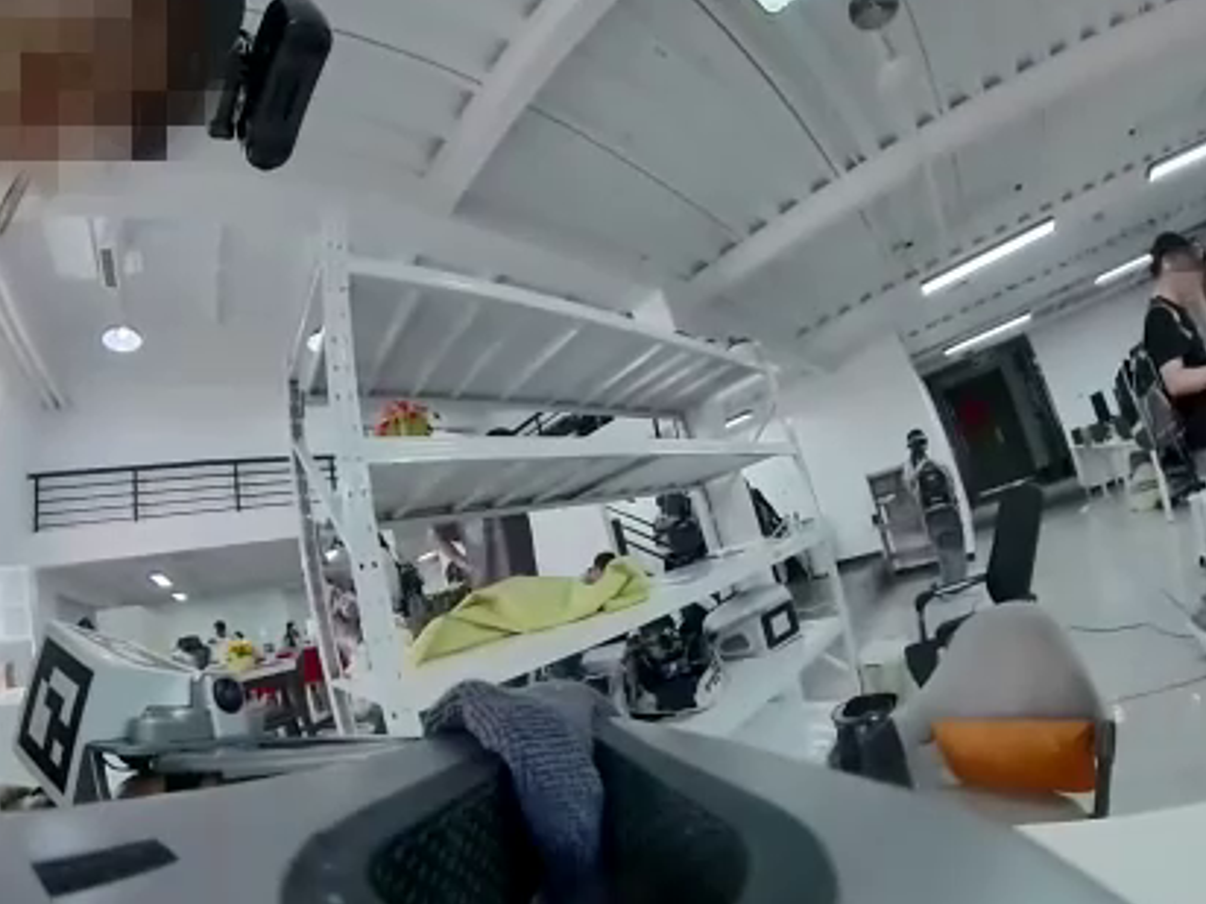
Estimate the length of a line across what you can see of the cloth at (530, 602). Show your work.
True size ~ 54.2 cm
Edge pixels: (422, 631), (646, 573)
Apparent size = sqrt((646 - 422)**2 + (631 - 573)**2) = 231 px
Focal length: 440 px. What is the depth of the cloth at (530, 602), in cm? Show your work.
Distance = focal length * true size / apparent size = 440 * 54.2 / 231 = 103.2 cm
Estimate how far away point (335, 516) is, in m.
0.794
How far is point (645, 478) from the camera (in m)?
1.749
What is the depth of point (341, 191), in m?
1.384
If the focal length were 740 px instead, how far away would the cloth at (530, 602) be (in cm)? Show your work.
Distance = focal length * true size / apparent size = 740 * 54.2 / 231 = 173.6 cm
